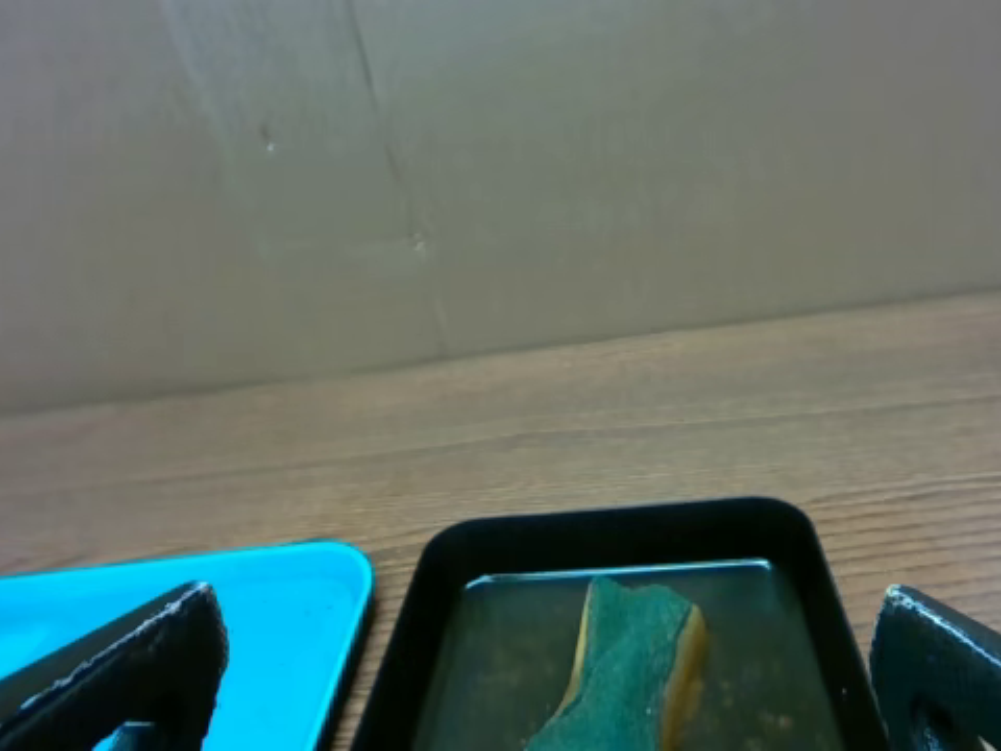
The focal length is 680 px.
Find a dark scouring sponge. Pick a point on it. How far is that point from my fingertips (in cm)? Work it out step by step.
Where the fingertips would meet: at (543, 621), depth ≈ 9.5 cm
Dark scouring sponge: at (626, 706), depth ≈ 26.8 cm
Forward = object depth − fingertip depth = 26.8 − 9.5 = 17.3 cm
Right of the fingertips ≈ 3.3 cm
Down from the fingertips ≈ 9.8 cm
Distance = √(forward² + right² + down²) = √(17.3² + 3.3² + 9.8²) = 20.2 cm
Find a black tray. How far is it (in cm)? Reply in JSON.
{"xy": [474, 670], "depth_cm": 31.2}
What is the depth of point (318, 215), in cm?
60.2
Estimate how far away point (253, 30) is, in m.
0.531
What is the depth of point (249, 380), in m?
0.693
